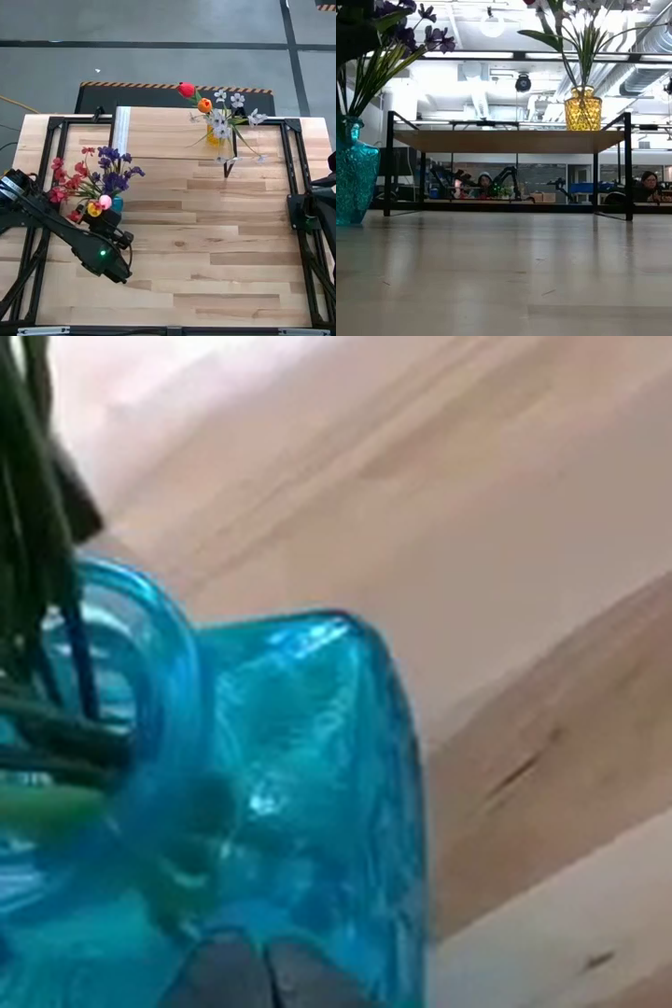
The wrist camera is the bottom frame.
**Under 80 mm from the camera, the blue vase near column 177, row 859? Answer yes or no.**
No.

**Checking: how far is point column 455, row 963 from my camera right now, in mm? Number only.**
228

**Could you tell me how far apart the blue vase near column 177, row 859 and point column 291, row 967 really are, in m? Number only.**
0.049

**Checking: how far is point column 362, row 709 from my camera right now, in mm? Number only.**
160

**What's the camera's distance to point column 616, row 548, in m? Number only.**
0.263

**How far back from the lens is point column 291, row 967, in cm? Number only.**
9.5

